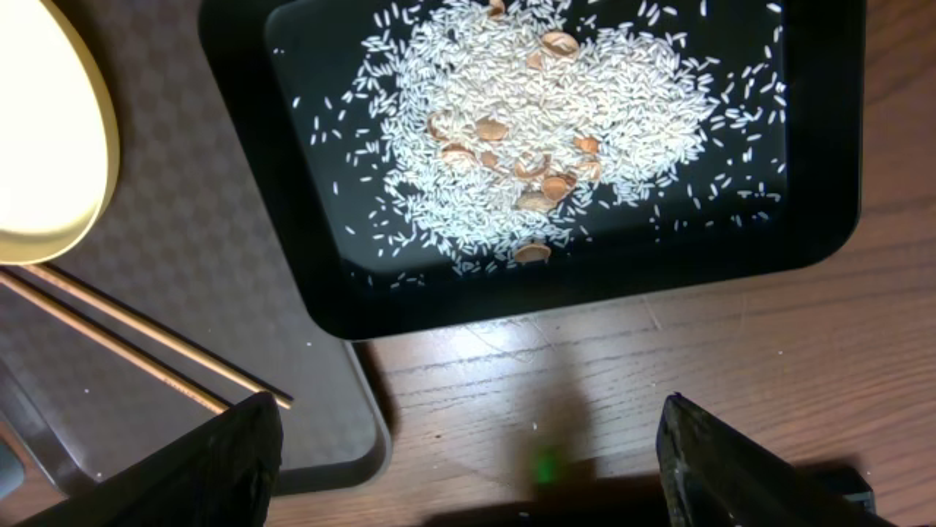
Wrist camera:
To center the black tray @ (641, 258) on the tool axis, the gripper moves 9.7 cm right and 3.6 cm down.
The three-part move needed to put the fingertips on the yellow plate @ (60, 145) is 24.8 cm left, 1.6 cm up and 21.7 cm forward.
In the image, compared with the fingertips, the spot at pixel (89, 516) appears lower.
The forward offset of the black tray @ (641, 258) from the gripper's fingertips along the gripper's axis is 16.7 cm.
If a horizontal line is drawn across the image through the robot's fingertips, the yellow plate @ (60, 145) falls above it.
